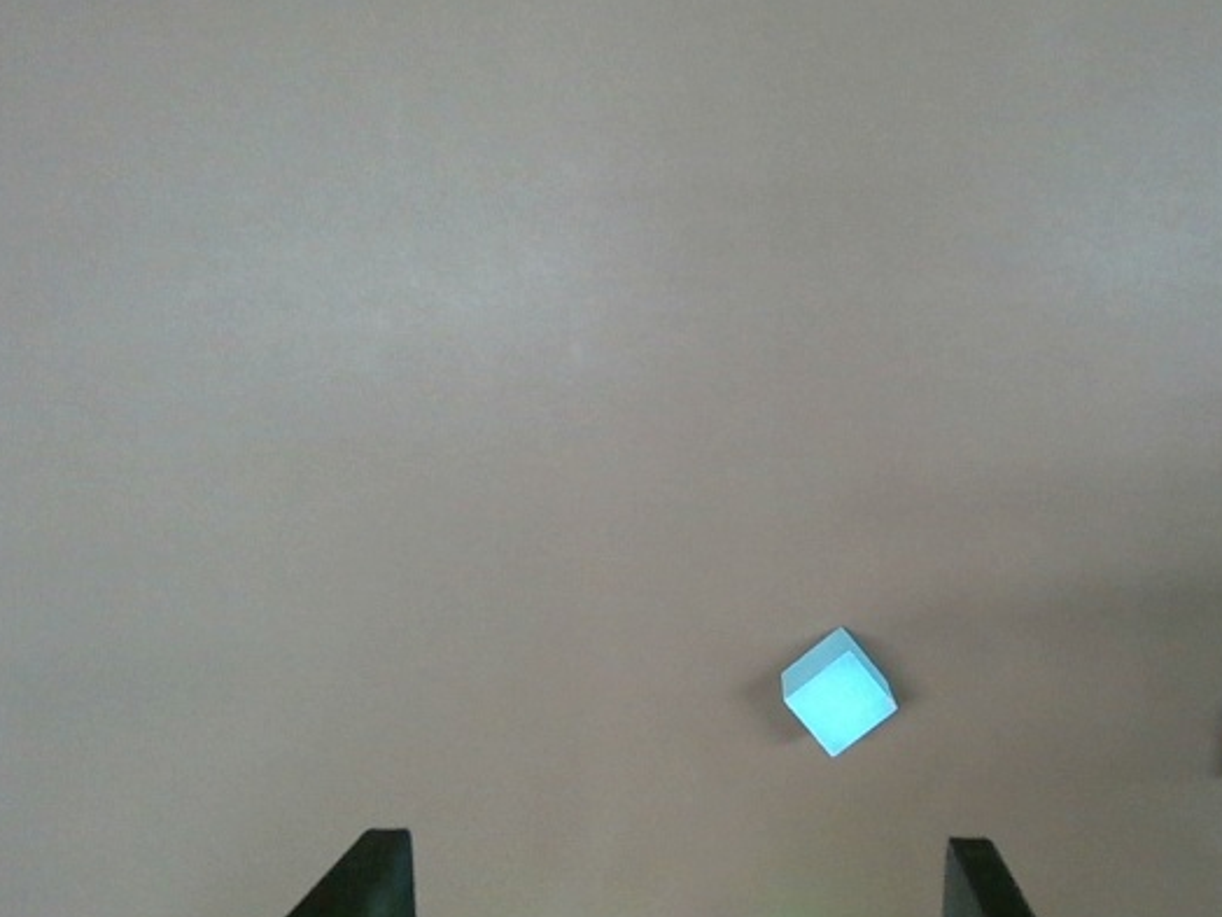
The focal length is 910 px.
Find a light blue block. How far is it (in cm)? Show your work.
Pixel: (836, 689)
Edge pixels: (805, 653), (868, 731)
Size in pixels = √((868 − 805)² + (731 − 653)²) = 100 px
Real size ≈ 7.5 cm
Depth = focal length × real size ÷ size in pixels = 910 × 7.5 ÷ 100 = 68.2 cm
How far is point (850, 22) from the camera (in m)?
0.624
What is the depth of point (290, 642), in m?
0.713
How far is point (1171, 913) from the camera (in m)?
0.755
